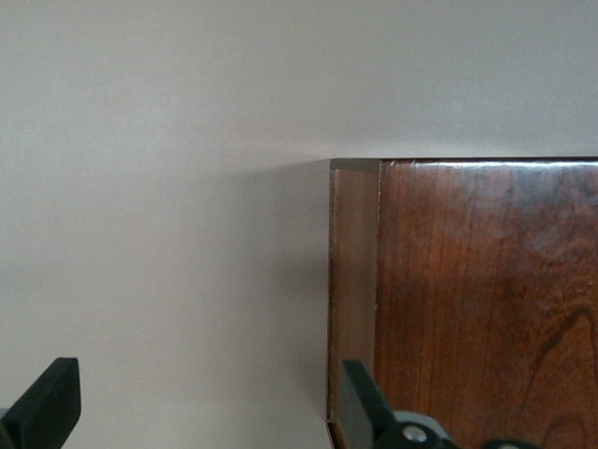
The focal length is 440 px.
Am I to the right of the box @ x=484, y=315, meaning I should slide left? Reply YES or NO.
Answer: NO
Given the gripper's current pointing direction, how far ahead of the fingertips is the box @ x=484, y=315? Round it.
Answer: about 7 inches
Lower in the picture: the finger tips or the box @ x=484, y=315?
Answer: the finger tips
